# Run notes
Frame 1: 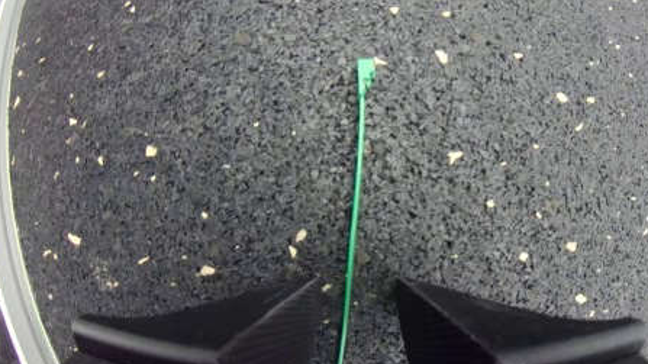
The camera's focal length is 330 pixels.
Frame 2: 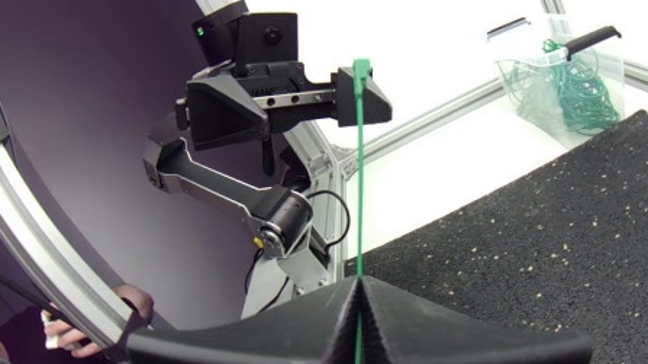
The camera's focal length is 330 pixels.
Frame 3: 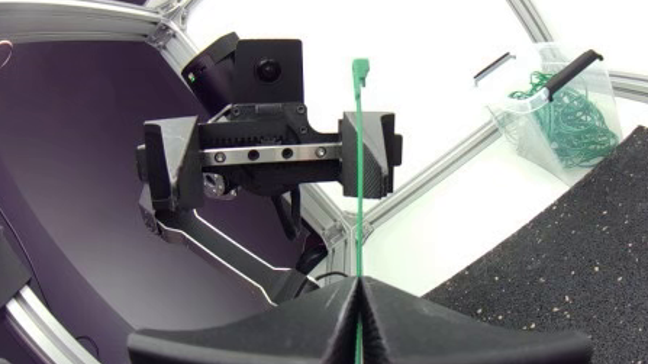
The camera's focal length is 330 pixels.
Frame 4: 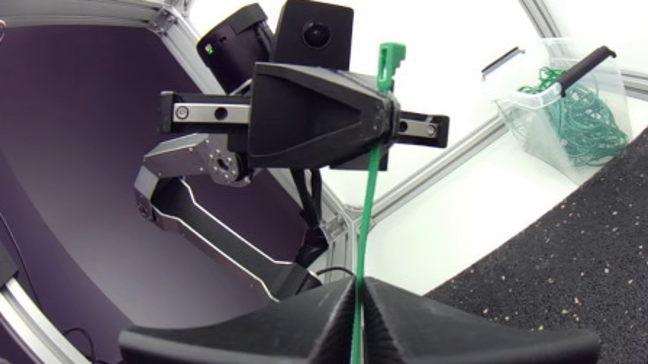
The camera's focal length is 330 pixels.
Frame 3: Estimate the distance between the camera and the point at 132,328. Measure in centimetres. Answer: 116.9 centimetres.
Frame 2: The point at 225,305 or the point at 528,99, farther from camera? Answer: The point at 225,305.
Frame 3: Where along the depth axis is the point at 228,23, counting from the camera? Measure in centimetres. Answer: 74.6 centimetres.
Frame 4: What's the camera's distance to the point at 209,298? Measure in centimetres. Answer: 160.6 centimetres.
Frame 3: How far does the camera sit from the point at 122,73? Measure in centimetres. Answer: 195.9 centimetres.
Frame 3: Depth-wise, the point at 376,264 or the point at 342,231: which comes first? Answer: The point at 376,264.
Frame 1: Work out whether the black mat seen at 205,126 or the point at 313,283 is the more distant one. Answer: The black mat seen at 205,126.
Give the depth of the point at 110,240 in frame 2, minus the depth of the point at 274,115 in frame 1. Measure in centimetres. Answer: 110.0 centimetres.
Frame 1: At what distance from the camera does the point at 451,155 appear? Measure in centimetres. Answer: 11.6 centimetres.
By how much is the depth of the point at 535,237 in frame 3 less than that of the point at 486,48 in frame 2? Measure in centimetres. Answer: 31.4 centimetres.
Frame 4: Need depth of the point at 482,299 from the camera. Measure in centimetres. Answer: 37.2 centimetres.
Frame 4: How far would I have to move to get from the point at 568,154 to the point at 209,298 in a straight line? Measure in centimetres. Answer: 169.4 centimetres.
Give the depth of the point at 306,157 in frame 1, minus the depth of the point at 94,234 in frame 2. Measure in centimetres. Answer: -103.7 centimetres.
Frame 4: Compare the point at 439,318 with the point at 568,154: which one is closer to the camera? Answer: The point at 439,318.
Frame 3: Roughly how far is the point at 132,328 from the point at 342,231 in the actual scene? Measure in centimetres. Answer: 108.9 centimetres.
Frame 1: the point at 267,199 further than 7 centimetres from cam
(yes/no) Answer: Yes.
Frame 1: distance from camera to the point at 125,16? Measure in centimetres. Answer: 13.1 centimetres.
